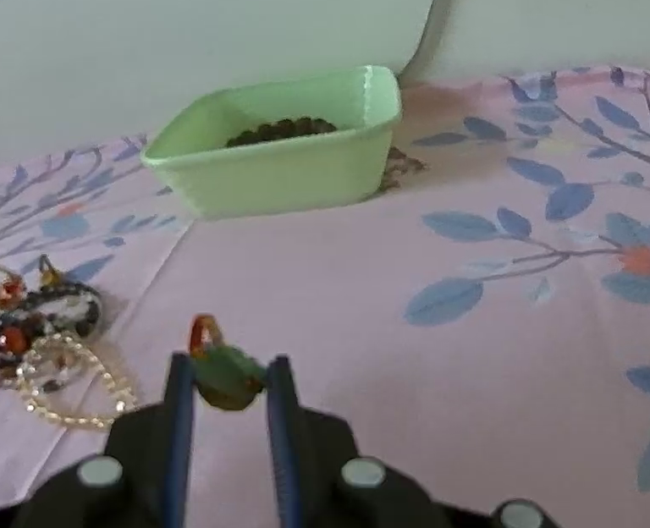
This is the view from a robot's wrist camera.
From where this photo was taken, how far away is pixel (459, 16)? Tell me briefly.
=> The distance between the lens and pixel (459, 16) is 40.6 cm.
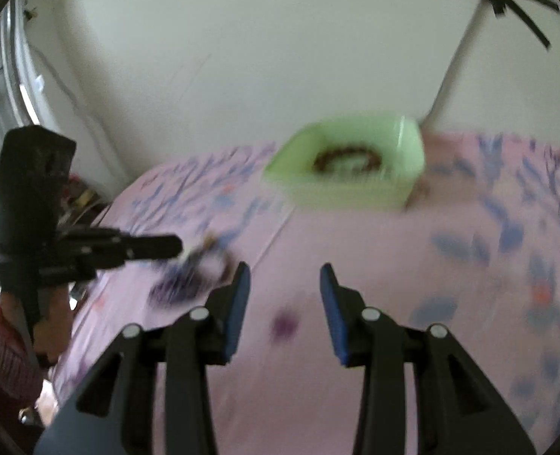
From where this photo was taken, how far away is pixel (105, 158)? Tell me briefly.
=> The distance between the lens and pixel (105, 158) is 66.1 cm.
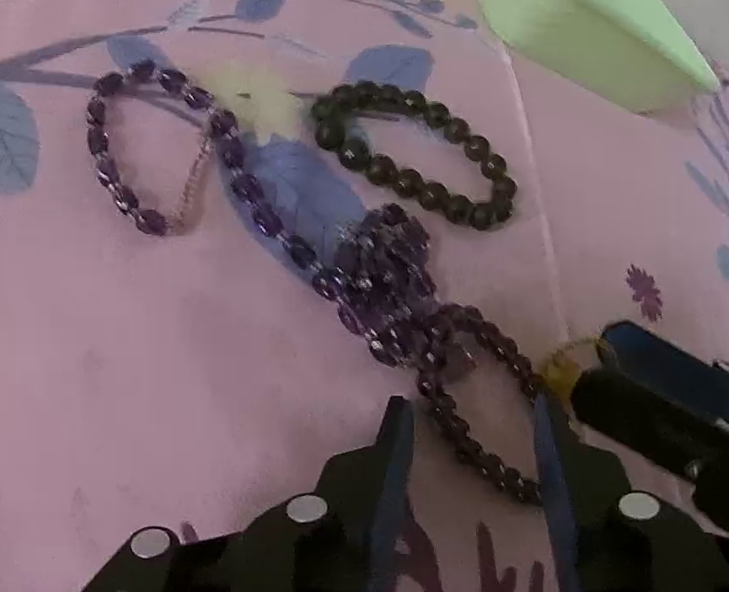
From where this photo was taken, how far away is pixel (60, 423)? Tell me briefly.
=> The distance between the lens and pixel (60, 423) is 9.4 cm.
